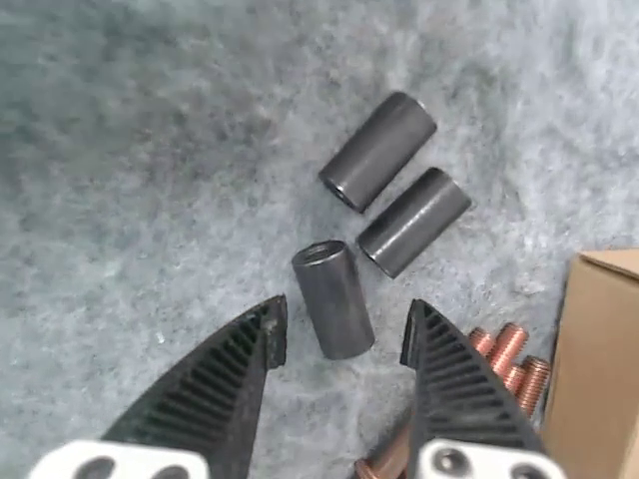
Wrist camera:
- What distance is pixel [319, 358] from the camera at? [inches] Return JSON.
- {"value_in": 6.4}
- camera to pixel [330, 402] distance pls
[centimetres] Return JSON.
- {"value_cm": 16.5}
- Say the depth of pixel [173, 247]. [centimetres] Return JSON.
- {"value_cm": 14.0}
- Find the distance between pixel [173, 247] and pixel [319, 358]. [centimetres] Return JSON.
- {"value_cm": 6.4}
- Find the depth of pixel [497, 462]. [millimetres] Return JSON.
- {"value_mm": 75}
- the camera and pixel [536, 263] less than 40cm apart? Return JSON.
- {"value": true}
